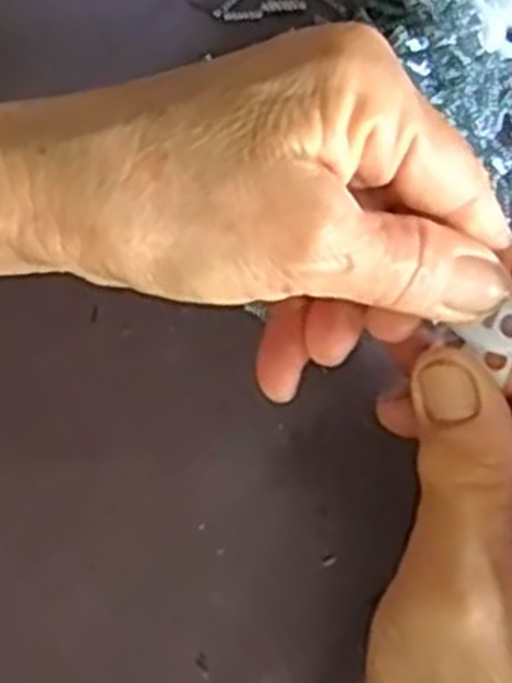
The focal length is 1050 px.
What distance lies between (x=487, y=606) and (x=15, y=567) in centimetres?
13.1

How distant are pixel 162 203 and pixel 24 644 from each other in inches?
5.73

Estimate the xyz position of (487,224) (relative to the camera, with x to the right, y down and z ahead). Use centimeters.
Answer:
(5.2, -2.7, 23.5)

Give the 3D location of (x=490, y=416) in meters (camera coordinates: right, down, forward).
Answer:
(0.052, 0.016, 0.240)

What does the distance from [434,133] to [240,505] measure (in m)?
0.121

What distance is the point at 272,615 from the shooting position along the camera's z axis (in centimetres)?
29.0

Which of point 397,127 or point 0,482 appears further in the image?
point 0,482

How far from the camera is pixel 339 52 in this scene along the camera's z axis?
20.8cm

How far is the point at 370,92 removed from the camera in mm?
209

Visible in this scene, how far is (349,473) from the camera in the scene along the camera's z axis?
0.290 metres

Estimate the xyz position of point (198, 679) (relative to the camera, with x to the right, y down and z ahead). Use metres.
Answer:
(-0.015, 0.086, 0.291)

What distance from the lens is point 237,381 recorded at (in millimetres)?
295

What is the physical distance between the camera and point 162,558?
293 mm

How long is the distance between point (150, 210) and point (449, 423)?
87 mm

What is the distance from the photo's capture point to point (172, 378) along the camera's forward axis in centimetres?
29.6

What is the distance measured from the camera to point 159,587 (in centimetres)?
29.3

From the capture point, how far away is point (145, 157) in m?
0.199

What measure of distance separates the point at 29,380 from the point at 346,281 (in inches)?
4.64

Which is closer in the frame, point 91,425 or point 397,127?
point 397,127

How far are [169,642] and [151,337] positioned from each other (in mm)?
80
